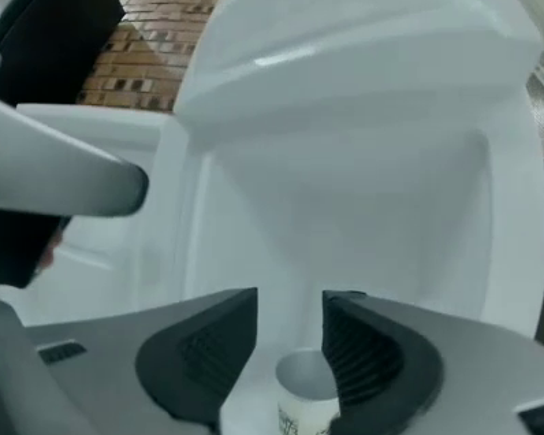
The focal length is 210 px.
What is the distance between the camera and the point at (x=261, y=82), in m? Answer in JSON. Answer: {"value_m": 0.134}
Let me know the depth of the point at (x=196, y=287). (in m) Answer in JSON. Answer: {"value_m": 0.215}
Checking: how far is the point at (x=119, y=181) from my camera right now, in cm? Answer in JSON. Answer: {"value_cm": 7.4}
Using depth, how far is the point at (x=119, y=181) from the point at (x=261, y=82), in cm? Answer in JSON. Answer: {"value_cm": 11.8}
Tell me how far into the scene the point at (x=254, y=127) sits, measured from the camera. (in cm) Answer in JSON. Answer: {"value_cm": 17.7}
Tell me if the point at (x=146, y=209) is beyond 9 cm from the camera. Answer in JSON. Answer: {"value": true}
